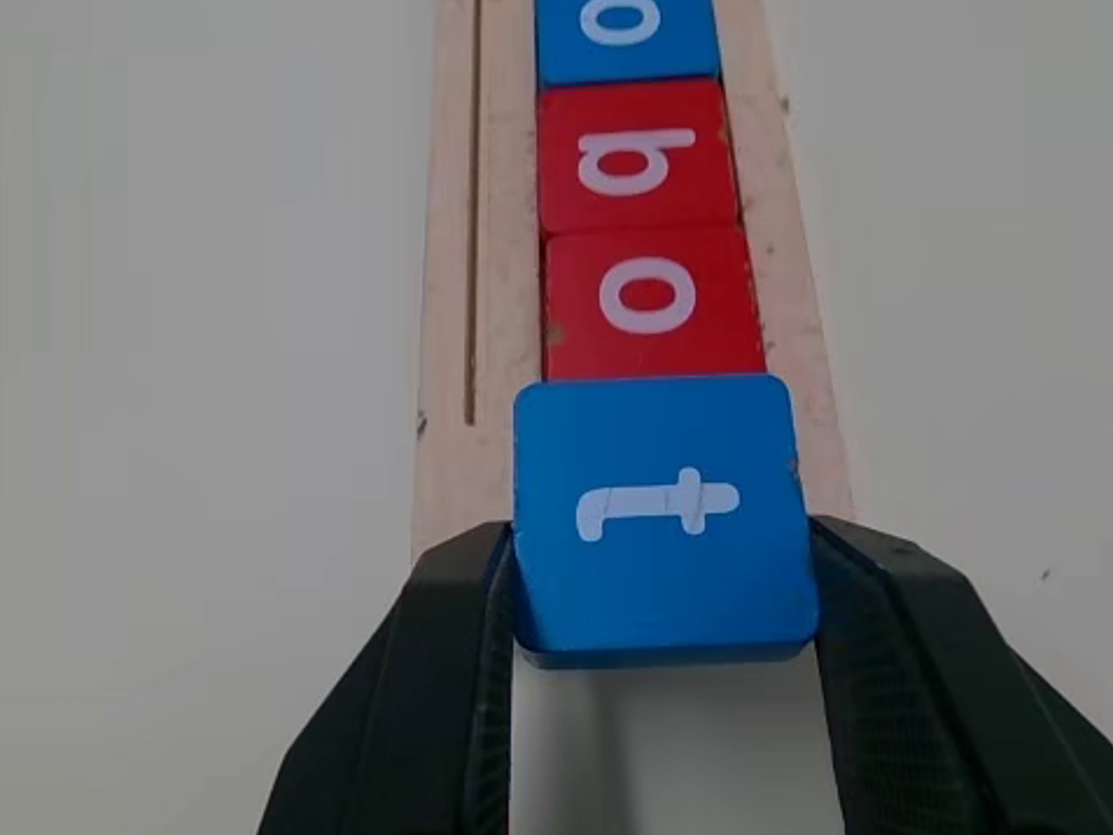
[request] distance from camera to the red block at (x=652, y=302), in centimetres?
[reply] Maybe 12.6 centimetres.
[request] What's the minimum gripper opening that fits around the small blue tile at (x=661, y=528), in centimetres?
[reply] My estimate is 3.0 centimetres.
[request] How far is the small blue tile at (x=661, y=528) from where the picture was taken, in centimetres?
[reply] That's 9.5 centimetres.
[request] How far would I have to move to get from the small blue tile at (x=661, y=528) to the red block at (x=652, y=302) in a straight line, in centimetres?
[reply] Approximately 4.3 centimetres.
